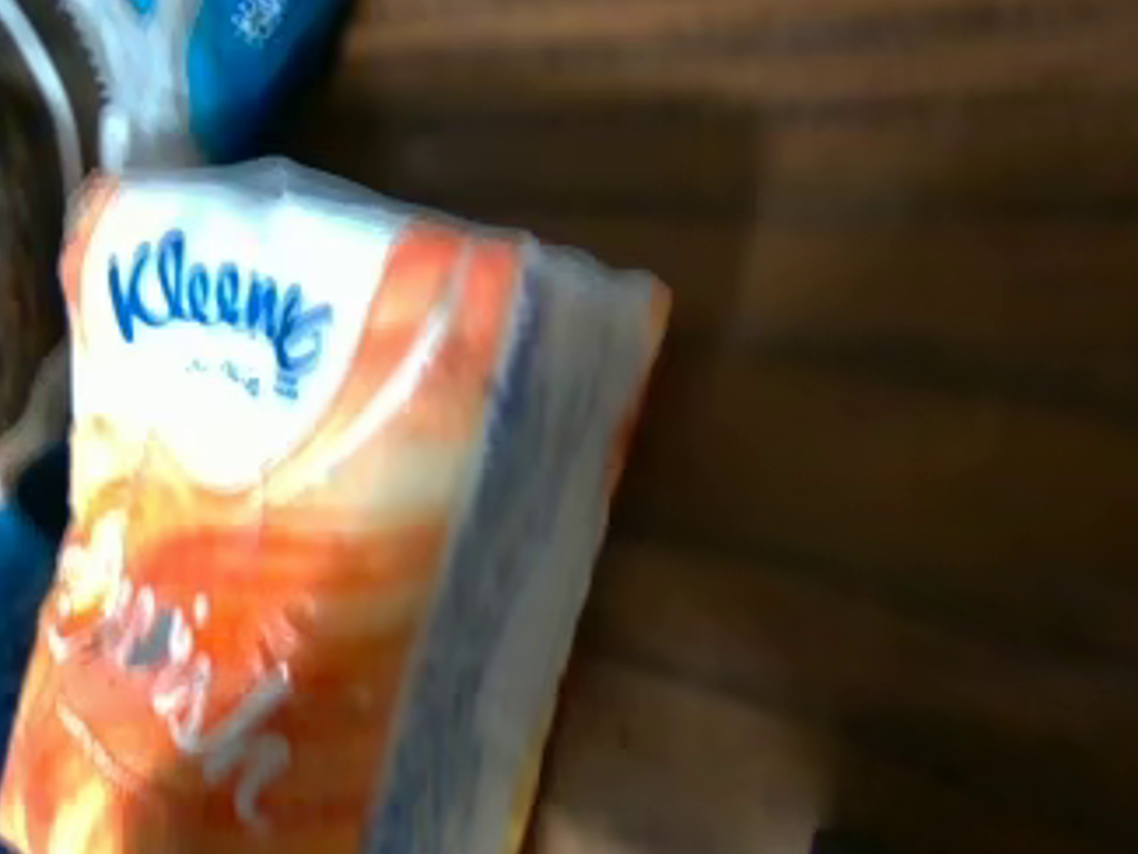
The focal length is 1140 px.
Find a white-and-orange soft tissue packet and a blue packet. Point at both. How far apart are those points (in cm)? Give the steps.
White-and-orange soft tissue packet: pixel (362, 365), depth ≈ 8.5 cm
Blue packet: pixel (103, 33), depth ≈ 10.2 cm
Difference across the image ≈ 4.1 cm
Depth difference = 10.2 − 8.5 = 1.7 cm
Straight-line distance = √(difference across the image² + depth difference²) = √(4.1² + 1.7²) = 4.4 cm
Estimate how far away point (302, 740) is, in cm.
9.1
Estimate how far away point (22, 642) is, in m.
0.124
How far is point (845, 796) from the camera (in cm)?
9.6
